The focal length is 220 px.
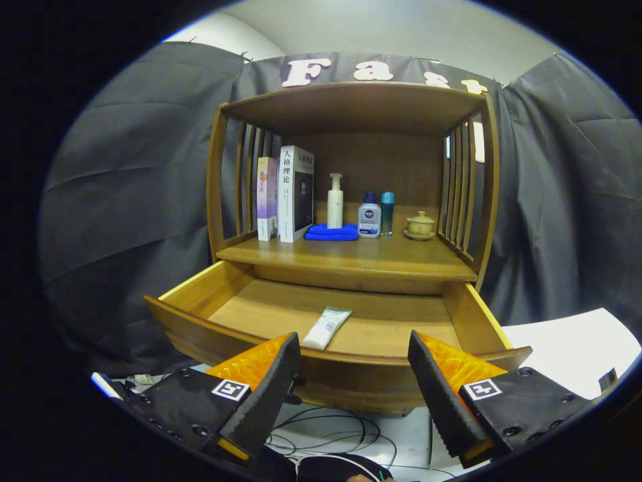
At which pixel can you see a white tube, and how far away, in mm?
(326, 327), 357 mm

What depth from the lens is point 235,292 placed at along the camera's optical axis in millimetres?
492

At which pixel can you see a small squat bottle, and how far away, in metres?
[369, 216], 0.562 metres

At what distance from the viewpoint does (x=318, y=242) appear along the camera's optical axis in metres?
0.528

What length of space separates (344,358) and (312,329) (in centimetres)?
18.9

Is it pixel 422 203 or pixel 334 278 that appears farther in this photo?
pixel 422 203

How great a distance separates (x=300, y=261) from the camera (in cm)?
40.2

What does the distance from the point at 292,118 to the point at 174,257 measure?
78.4 cm

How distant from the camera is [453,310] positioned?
34.3 cm

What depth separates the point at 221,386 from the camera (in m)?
0.065

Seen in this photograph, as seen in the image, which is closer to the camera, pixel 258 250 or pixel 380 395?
pixel 380 395

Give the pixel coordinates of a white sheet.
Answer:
(574, 349)

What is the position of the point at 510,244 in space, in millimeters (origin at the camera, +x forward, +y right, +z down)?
(799, 944, 9)

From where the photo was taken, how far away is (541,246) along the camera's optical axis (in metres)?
0.594

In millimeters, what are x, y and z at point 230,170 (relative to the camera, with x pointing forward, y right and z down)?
(916, -435, -374)

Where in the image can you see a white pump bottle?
(336, 201)

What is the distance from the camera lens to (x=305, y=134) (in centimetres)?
66.0

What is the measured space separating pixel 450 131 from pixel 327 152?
0.394 meters

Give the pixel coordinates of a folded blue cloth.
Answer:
(332,231)

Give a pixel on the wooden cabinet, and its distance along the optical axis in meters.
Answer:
[354,108], 0.418 meters

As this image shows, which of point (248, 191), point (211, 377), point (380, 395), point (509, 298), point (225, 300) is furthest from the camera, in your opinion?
point (509, 298)

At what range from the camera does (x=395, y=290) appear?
1.530 ft

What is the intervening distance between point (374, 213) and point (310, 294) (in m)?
0.285
